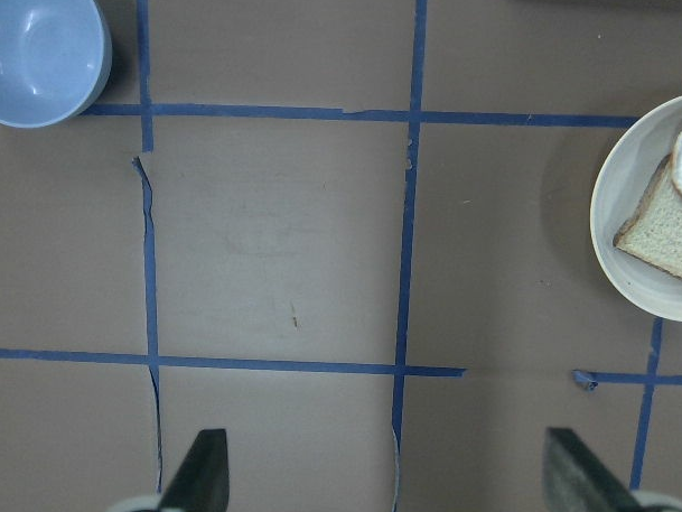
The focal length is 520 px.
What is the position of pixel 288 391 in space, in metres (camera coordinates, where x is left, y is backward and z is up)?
(0.053, -0.521, -0.136)

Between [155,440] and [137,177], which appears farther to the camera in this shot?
[155,440]

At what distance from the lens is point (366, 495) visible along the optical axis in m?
0.538

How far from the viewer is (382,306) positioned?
0.501 meters

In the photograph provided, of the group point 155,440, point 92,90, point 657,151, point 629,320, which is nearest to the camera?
point 92,90

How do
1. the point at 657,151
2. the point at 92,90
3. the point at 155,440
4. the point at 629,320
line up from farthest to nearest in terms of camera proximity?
the point at 155,440, the point at 629,320, the point at 657,151, the point at 92,90

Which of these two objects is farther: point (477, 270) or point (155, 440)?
point (155, 440)

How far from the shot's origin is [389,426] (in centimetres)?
52.3

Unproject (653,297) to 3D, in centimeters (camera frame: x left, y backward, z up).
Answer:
(-28.5, -47.3, -3.8)

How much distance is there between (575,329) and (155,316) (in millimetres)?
407

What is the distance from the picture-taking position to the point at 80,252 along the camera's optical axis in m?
0.503

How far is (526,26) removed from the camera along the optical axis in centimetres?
45.0

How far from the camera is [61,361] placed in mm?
524

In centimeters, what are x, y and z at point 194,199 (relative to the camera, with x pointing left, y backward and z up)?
(13.8, -49.0, 5.3)

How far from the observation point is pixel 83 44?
0.459 metres

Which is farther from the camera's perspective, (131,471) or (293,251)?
(131,471)

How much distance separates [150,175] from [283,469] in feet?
1.061

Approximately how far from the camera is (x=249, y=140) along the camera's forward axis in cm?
47.8

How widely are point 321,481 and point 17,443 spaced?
32.2cm

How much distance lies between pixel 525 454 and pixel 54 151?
1.785 feet

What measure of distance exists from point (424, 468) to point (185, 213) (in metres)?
0.349

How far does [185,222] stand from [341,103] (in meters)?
0.183

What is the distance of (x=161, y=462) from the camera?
0.541 metres
